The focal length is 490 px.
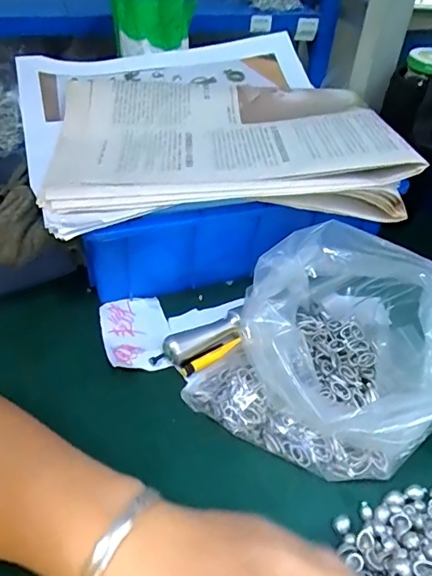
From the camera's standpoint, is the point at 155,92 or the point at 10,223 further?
the point at 155,92

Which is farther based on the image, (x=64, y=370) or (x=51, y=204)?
(x=64, y=370)

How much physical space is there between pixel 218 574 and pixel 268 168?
276mm

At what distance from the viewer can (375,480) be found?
1.037 feet

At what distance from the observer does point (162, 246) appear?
38.9cm

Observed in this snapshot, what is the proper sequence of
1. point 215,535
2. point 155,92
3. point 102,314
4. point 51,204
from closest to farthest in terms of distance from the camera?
point 215,535
point 51,204
point 102,314
point 155,92

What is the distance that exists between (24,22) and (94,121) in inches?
71.60

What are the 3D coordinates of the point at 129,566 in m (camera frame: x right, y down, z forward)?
(-0.035, 0.113, 0.203)

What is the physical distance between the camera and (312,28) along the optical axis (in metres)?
1.713

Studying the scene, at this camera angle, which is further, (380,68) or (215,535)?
(380,68)

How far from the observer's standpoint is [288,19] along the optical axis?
166.1cm

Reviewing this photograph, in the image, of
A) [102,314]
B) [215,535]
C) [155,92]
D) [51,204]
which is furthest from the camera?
[155,92]

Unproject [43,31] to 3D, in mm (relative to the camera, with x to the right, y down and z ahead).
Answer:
(-661, -981, 1882)

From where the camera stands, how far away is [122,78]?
0.491 metres

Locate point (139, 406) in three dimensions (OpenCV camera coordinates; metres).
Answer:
(-0.060, 0.092, 0.389)

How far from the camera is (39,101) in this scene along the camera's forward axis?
458 mm

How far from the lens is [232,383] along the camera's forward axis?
13.55 inches

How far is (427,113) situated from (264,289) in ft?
0.722

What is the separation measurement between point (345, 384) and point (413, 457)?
0.216ft

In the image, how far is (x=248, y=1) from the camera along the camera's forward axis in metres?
1.642

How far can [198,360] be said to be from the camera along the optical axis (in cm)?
37.2

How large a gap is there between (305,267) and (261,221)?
0.187ft

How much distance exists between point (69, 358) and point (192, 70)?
12.60 inches
